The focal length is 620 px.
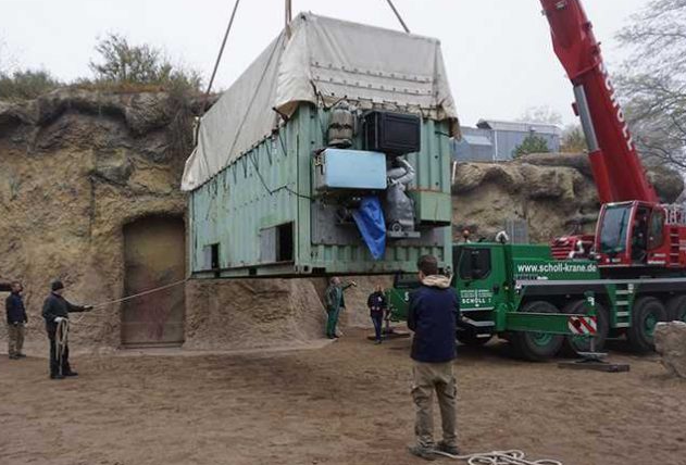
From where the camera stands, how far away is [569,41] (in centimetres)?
1331

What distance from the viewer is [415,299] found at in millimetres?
5663

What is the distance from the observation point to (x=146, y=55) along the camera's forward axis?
17776 mm

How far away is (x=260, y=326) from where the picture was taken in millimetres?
14378

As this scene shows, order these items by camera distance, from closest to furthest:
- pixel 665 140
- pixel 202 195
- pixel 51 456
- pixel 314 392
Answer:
pixel 51 456 < pixel 314 392 < pixel 202 195 < pixel 665 140

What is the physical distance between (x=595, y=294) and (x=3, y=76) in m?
15.4

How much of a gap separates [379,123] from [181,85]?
414 inches

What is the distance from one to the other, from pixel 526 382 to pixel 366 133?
4.86 m

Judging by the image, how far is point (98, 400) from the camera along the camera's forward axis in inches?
328

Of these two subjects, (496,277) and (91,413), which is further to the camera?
(496,277)

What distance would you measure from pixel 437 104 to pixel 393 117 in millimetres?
1276

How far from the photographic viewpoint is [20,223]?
14.3 metres

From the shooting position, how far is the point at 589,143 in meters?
13.4

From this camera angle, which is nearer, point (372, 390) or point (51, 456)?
point (51, 456)

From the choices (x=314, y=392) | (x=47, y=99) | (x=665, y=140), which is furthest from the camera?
(x=665, y=140)

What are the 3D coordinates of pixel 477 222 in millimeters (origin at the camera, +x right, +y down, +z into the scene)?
(4688, -360, 21564)

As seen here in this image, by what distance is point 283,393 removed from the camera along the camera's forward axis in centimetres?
865

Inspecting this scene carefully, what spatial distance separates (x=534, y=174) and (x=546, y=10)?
935cm

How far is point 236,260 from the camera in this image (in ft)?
31.2

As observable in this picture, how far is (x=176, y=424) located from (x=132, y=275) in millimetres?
8670

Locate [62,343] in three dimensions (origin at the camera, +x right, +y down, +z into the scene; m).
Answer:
(-4.59, 1.82, 10.06)

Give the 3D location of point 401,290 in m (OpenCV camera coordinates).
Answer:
(1.22, 1.21, 12.92)

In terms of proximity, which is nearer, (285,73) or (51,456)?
(51,456)
